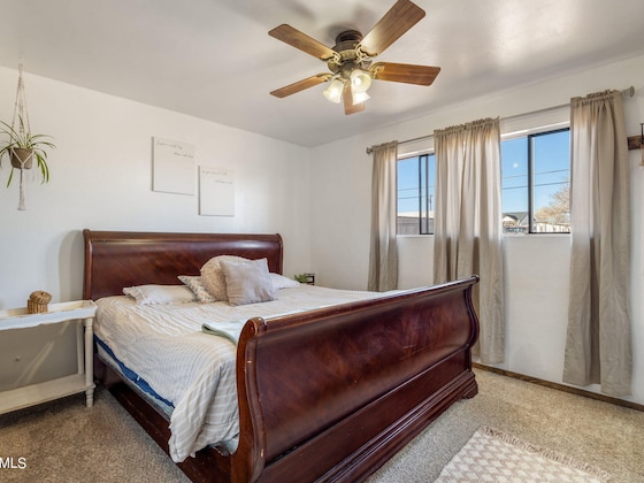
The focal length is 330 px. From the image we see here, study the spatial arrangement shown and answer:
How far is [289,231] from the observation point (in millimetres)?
4588

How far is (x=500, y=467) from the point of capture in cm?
183

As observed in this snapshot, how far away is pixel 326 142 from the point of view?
15.0 ft

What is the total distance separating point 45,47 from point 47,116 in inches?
25.4

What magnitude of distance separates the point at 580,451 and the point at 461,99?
290 centimetres

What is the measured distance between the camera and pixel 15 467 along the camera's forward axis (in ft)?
5.79

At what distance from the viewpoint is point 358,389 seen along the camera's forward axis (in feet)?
5.50

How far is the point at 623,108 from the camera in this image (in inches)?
101

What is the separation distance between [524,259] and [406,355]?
1735 mm

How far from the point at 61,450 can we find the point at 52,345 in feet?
3.63

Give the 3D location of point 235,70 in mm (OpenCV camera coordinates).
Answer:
(-693, -1356, 2577)

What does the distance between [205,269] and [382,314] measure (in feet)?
6.11

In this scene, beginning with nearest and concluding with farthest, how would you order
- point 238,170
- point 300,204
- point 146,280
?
point 146,280
point 238,170
point 300,204

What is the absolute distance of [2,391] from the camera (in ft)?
7.97

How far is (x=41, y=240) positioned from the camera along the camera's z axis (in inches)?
103

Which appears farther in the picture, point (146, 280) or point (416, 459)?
point (146, 280)

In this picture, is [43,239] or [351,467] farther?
[43,239]

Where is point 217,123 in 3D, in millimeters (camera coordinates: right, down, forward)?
(-1217, -1374, 3777)

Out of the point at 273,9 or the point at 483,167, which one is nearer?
the point at 273,9

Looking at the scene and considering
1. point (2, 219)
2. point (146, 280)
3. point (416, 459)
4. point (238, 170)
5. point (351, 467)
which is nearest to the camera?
point (351, 467)

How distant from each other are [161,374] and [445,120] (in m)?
3.41

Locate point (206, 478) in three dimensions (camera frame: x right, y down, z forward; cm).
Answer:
(-53, 108, 148)

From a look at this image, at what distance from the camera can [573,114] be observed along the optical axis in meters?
2.72
